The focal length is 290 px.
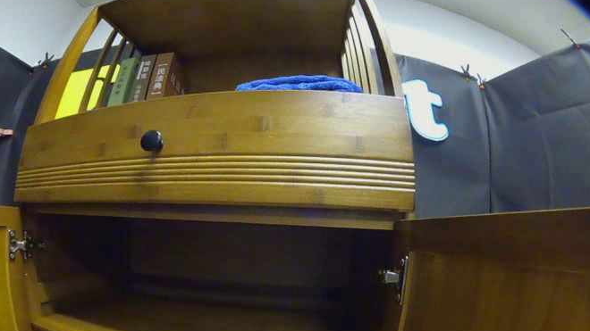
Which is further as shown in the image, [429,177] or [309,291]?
[429,177]

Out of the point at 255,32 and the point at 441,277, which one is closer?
the point at 441,277

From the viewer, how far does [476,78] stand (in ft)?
1.259

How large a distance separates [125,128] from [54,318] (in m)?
0.155

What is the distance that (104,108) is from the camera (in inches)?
4.82

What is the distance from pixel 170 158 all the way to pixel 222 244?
155 millimetres

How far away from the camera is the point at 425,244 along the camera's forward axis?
88mm

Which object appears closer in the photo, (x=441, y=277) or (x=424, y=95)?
(x=441, y=277)

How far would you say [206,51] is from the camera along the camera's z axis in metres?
0.268

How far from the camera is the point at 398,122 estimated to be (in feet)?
0.382

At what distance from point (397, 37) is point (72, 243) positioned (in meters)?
0.510

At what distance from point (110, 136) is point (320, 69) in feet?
0.721

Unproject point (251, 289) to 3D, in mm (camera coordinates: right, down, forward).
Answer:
(-37, 124, 228)

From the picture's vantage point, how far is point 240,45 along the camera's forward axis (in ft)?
0.868

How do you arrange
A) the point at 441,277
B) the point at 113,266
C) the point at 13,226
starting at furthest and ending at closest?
the point at 113,266 → the point at 13,226 → the point at 441,277

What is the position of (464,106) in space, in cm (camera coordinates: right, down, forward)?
(24.6, -11.3, 36.2)

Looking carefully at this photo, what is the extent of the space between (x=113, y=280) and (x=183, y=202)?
0.600ft

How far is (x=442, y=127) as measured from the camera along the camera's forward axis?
0.345 metres

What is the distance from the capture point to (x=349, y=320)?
0.189 m

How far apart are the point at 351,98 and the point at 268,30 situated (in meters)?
0.174

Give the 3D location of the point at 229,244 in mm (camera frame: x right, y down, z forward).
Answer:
(-59, 79, 242)

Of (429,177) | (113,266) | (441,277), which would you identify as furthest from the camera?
(429,177)

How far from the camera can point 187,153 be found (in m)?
0.113
